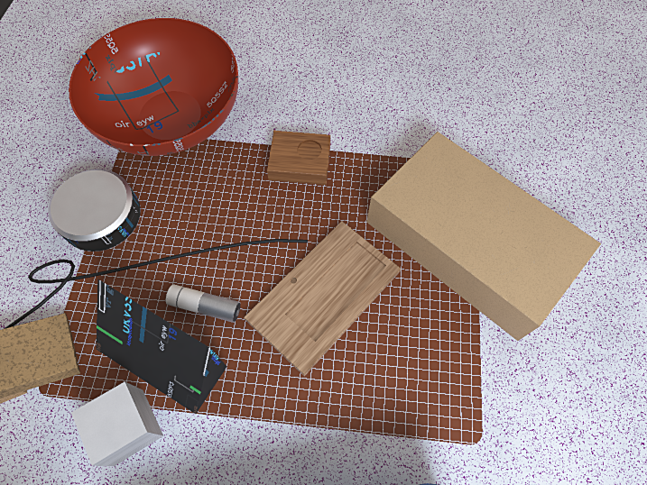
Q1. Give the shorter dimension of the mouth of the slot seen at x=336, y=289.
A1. 4.1 cm

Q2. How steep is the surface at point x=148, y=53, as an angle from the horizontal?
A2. 49 deg

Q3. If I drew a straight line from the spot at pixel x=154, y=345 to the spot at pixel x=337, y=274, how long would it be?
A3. 18.8 cm

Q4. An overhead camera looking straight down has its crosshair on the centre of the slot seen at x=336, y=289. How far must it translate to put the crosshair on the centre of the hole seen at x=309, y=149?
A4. 16.4 cm

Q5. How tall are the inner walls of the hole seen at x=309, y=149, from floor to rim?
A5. 0.4 cm

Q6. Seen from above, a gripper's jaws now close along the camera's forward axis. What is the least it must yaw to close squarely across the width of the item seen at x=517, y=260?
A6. 42 deg

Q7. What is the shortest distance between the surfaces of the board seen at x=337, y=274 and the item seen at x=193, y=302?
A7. 0.6 cm

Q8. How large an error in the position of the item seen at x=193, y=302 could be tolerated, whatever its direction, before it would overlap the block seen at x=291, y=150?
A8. 14.8 cm

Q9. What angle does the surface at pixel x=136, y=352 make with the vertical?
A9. 33 deg

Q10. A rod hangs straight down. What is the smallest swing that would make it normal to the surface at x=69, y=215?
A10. 0 deg

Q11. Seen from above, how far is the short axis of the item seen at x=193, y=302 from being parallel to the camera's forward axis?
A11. 15 deg

